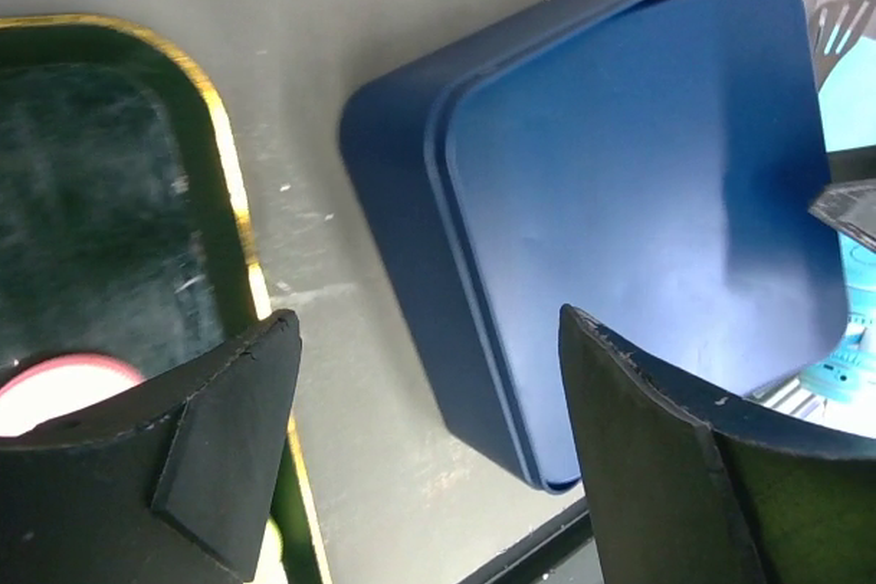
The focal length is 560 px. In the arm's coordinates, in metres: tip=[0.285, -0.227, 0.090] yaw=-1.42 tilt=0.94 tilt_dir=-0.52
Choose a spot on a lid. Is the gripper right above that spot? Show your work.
Lid: pixel (635, 169)
Spot straight below the gripper: (297, 273)
Offset right in the picture: about 0.102 m
Offset up in the picture: about 0.036 m
Picture right, in the arm's axes = (cos(yaw), sin(yaw)) = (cos(-1.42), sin(-1.42)) = (0.150, -0.989)
Picture up, in the arm's axes = (-sin(yaw), cos(yaw)) = (0.989, 0.150)
Move = offset right * picture right + offset up * picture up = 0.102 * (0.150, -0.989) + 0.036 * (0.989, 0.150) = (0.051, -0.095) m
Goal = tip + move = (0.285, -0.227) + (0.051, -0.095) = (0.336, -0.322) m
Length of the move = sqrt(0.051^2 + (-0.095)^2) = 0.108 m
Lined up (within 0.02 m)? 0.108 >= 0.02, so no
